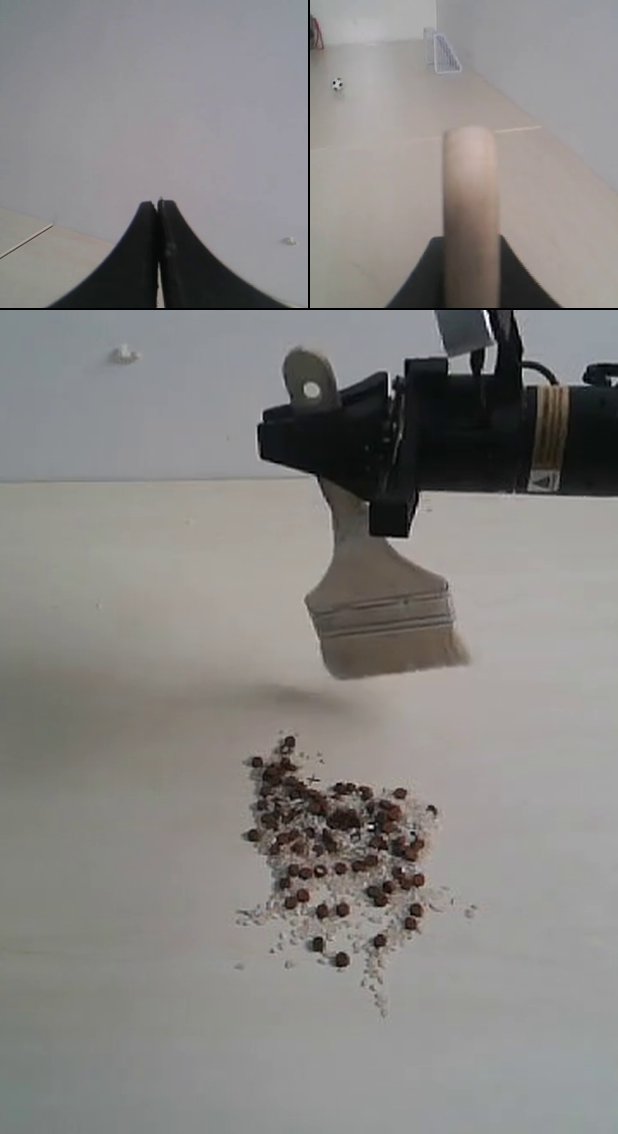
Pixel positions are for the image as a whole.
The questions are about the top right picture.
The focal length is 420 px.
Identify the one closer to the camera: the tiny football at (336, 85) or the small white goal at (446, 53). The tiny football.
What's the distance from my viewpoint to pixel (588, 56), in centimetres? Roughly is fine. Approximately 64cm.
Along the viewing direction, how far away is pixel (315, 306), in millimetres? Approximately 409mm.
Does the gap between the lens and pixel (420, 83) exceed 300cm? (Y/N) N.
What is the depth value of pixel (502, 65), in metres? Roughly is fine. Approximately 1.08m.
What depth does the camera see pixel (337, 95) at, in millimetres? Approximately 1162mm.
